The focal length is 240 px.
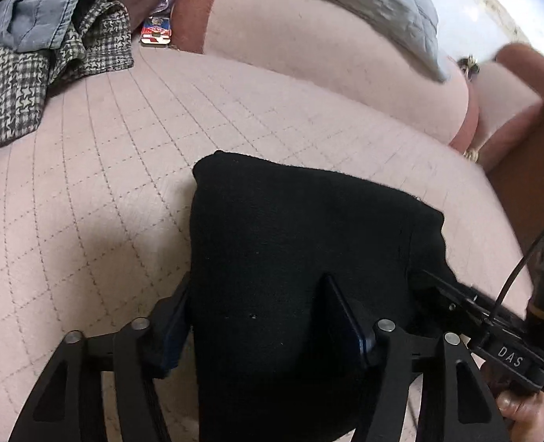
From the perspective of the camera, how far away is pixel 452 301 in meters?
0.119

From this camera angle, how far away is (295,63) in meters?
0.394

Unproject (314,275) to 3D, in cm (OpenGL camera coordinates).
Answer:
(2.0, -2.6, -11.4)

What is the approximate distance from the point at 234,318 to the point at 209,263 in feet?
0.085

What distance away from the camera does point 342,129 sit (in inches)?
11.93

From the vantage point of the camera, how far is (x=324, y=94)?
36.9 cm

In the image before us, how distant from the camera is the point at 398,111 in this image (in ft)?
1.465

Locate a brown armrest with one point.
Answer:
(531, 167)

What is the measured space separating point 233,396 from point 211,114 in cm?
25.0

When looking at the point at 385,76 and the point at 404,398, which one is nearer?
the point at 404,398

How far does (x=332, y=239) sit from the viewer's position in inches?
5.14

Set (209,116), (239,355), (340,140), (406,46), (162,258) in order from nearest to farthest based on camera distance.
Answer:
1. (239,355)
2. (162,258)
3. (209,116)
4. (340,140)
5. (406,46)

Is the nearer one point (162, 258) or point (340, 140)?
point (162, 258)

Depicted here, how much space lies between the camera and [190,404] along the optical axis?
0.097m

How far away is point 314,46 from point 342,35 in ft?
0.204

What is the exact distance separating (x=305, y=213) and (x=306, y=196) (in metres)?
0.012

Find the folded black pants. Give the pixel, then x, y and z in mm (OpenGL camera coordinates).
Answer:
(295, 246), at (11, -12, -116)

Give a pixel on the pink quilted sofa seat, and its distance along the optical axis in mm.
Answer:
[87, 198], 142 mm

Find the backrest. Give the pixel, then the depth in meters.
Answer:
(323, 60), 0.387 meters

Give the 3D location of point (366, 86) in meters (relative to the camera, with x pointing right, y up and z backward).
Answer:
(0.195, 0.274, -0.416)

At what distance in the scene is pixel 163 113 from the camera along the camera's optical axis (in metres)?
0.219
